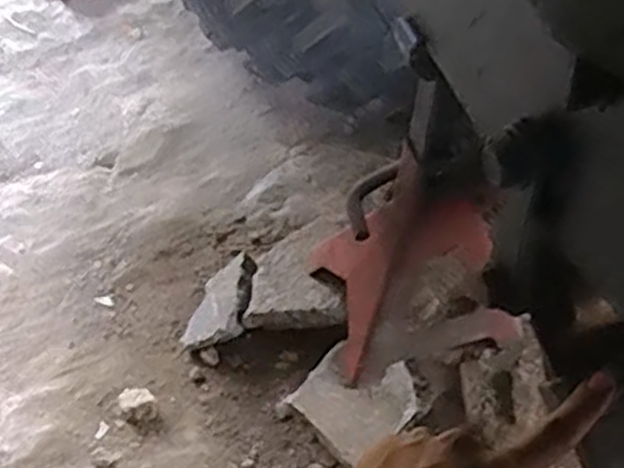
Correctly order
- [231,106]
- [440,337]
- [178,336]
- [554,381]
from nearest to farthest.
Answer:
1. [554,381]
2. [440,337]
3. [178,336]
4. [231,106]

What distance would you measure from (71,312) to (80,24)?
19.55 inches

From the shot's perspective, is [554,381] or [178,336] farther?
[178,336]

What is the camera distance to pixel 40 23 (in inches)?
46.76

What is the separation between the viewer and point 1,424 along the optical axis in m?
0.817

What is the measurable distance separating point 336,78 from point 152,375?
0.381 meters

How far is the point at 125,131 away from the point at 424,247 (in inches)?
20.38

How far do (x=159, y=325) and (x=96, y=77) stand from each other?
1.376 feet

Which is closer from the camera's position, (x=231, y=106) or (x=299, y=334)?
(x=299, y=334)

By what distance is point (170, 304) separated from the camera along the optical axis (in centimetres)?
89.6

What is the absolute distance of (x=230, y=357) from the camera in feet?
2.757

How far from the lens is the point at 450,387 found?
30.97 inches

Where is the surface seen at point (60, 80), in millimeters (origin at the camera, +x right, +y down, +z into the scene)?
(-347, -213, 1119)

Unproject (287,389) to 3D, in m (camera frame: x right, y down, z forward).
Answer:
(-0.025, 0.156, 0.818)

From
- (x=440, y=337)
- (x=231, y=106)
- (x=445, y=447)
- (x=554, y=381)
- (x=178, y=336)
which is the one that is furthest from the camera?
(x=231, y=106)

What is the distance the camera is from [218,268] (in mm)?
914

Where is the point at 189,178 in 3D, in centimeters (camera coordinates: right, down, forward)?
(-15.2, -6.9, 100.5)

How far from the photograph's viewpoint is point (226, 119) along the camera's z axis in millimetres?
1055

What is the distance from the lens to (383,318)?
74.1 centimetres

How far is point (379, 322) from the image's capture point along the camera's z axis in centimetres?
74.2

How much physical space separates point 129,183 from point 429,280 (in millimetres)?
400

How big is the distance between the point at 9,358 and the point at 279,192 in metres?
0.350

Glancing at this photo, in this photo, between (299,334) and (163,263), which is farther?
(163,263)
